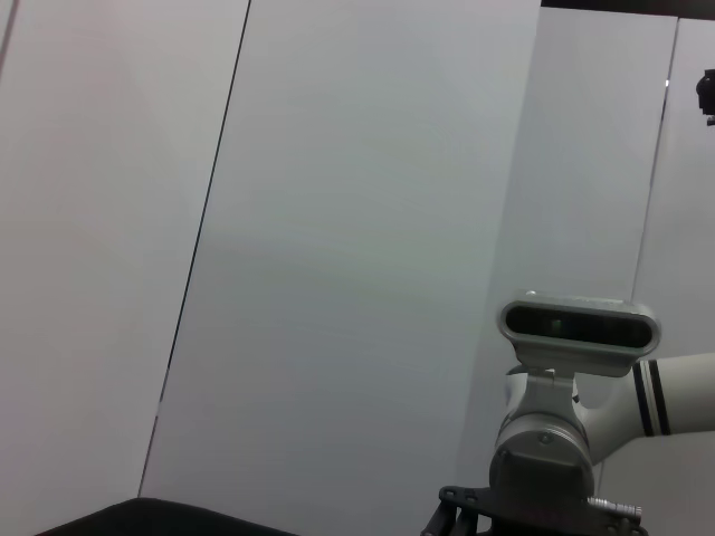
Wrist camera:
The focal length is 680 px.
[request] Tell me the distance from the camera to pixel [426, 243].
a) 0.79m b) 0.41m c) 0.21m
[reply] a
[request] Compute the depth of pixel [637, 481] in camera coordinates.
a) 1.22m b) 2.36m
[reply] a
[request] Tell me how far into the scene pixel [331, 441] sits, measured from the camera.
a) 0.81m b) 1.39m
[reply] a
[request] What's the distance to pixel [407, 31] from the camera position?
a) 1.18m b) 0.56m c) 0.81m d) 1.72m
[reply] c
[request] Now find how far pixel [236, 255] is from pixel [637, 481].
a) 0.86m b) 0.58m
[reply] a
